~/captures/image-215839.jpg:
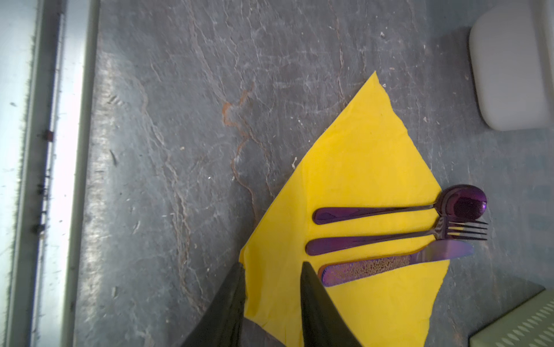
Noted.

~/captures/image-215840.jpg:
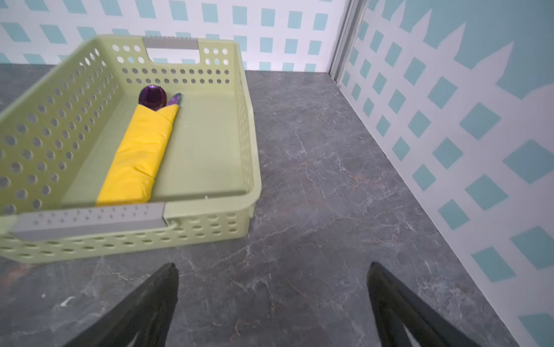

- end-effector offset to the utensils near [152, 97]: left 18.1 cm; up 4.2 cm; forward 25.1 cm
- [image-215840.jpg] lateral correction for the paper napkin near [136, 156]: left 15.8 cm
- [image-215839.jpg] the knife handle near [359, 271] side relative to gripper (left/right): right
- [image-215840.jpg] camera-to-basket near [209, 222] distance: 16.1 cm
